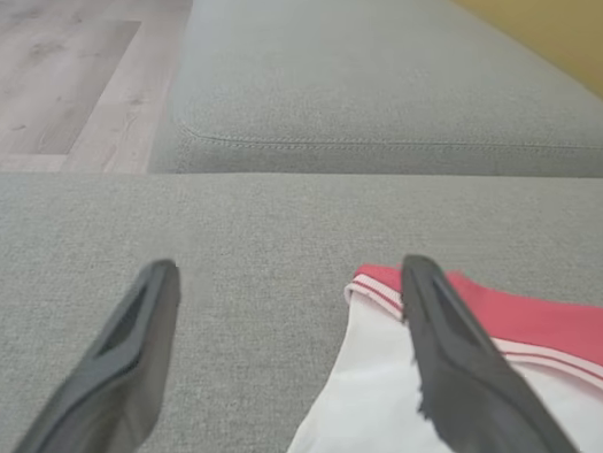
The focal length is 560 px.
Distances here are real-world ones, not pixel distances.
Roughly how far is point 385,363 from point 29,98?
5.057 ft

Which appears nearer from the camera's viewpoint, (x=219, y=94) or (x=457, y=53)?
(x=219, y=94)

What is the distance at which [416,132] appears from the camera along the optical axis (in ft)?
1.93

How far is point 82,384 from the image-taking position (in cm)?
7.7

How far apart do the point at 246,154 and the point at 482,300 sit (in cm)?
35.0

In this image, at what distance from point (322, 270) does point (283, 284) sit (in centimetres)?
2.4

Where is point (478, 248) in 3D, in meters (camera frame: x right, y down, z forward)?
(0.104, 0.013, 0.335)

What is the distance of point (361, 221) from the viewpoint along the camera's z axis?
35.9cm

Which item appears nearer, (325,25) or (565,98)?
(565,98)

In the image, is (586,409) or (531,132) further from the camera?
(531,132)

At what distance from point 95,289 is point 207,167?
0.967 feet

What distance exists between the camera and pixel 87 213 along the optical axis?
14.11 inches

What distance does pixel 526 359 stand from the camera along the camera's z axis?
0.719 feet

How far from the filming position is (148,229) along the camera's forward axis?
340 mm

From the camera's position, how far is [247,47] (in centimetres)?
74.0

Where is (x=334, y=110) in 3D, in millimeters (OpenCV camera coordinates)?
(35, -123, 597)

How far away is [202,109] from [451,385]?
0.56 meters

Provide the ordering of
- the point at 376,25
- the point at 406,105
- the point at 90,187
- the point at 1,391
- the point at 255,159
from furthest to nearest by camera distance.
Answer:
the point at 376,25 > the point at 406,105 > the point at 255,159 > the point at 90,187 > the point at 1,391

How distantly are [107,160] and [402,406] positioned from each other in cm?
114.5

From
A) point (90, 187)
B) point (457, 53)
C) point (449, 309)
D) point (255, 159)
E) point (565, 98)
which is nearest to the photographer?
point (449, 309)

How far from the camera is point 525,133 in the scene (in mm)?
606

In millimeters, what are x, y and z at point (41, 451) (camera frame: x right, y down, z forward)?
(-31, 27, 67)

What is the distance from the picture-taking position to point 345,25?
0.82m
